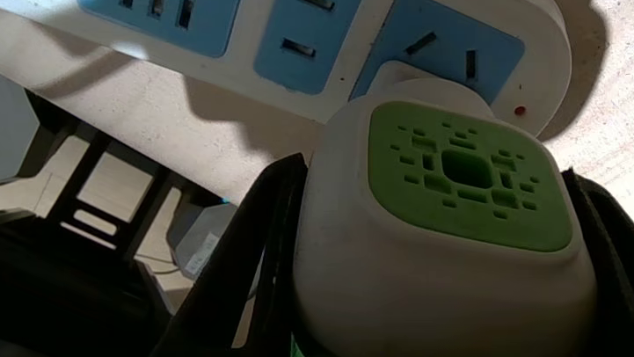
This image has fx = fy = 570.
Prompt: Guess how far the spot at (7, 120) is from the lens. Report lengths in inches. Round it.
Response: 33 inches, roughly.

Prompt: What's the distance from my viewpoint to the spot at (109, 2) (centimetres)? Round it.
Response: 15 centimetres, roughly.

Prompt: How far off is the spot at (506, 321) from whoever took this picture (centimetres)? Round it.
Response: I'd estimate 8 centimetres.

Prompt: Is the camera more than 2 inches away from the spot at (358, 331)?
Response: Yes

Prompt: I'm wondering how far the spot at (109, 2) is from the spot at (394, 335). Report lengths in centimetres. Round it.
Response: roughly 11 centimetres

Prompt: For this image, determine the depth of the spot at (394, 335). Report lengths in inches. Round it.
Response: Close to 3 inches.

